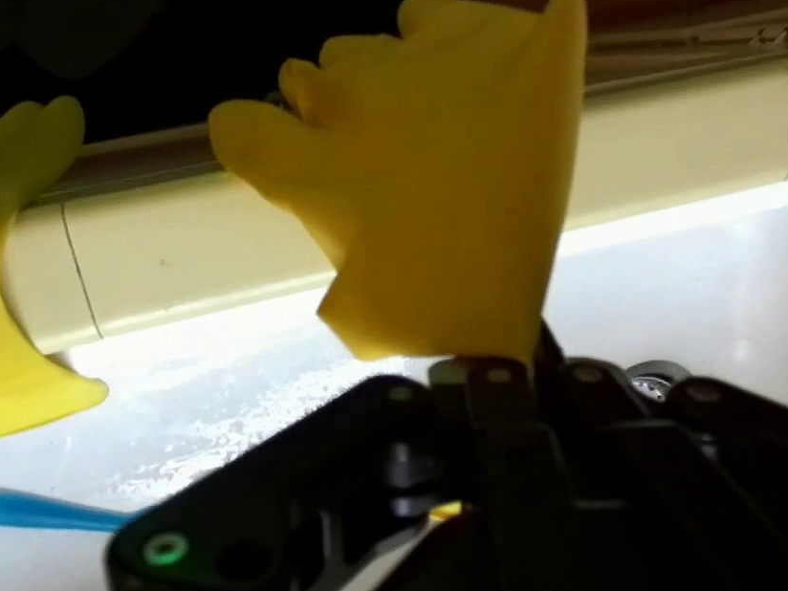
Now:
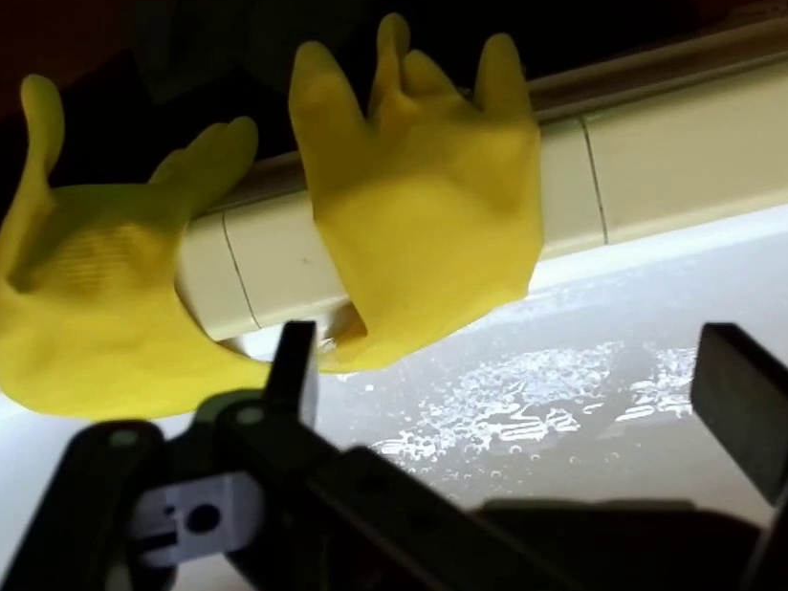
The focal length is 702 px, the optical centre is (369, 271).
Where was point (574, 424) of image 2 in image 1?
hidden
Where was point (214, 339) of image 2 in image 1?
[43, 353]
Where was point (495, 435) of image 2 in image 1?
hidden
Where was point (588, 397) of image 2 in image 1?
hidden
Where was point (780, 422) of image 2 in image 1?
on the gripper
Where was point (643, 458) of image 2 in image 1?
hidden
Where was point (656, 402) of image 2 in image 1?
hidden
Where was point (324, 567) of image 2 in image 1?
on the gripper
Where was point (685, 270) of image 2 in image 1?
hidden
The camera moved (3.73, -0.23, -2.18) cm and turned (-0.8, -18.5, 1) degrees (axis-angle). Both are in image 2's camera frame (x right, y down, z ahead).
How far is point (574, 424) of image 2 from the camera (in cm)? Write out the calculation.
Same point in image 1: hidden, so can't triangulate
Depth by eye ≈ 51.7 cm
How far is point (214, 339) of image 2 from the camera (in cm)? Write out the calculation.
Same point in image 1: (43, 353)
Lens distortion: small
Without the rotation = (43, 353) rotated by (0.8, 18.5, -1) degrees = (292, 340)
Disparity in x = 292 - 214 = 78 px
Pixels from centre = 292 - 369 = -77 px
Depth = (focal length * move right - pixels from centre * move ahead) / disparity = (702 * 3.73 - (-77) * (-2.18)) / 78 = (2618.46 - 167.86) / 78 = 2450.6 / 78 = 31.4 cm
